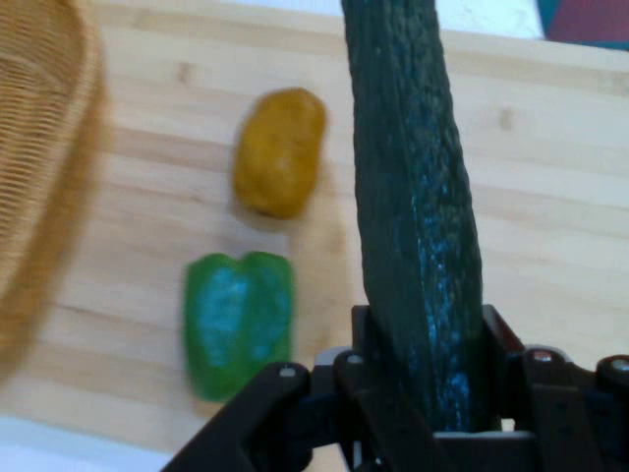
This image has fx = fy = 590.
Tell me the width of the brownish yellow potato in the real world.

5.3 cm or so.

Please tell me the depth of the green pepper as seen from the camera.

It's roughly 32.0 cm from the lens.

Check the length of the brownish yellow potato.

Best guess, 8.5 cm.

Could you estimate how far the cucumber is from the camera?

Approximately 15.7 cm.

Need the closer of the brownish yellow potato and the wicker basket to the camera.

The brownish yellow potato is the nearer one.

